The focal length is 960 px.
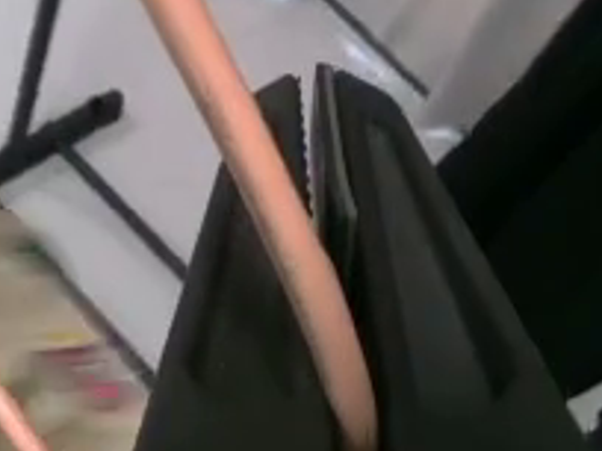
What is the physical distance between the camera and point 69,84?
141.7 cm

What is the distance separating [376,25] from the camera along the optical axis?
1.68 metres

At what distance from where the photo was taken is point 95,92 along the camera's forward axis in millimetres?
1428

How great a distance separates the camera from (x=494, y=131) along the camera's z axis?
0.88 meters

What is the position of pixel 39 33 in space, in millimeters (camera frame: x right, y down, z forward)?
(-308, -225, 1089)

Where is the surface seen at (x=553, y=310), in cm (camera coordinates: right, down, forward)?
(18.0, 6.0, 71.1)

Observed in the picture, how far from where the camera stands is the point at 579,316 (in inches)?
26.69

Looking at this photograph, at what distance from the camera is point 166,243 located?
4.362 ft

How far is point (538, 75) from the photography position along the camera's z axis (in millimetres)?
823

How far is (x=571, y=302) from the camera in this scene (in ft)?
2.25

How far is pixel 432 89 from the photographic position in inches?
64.87
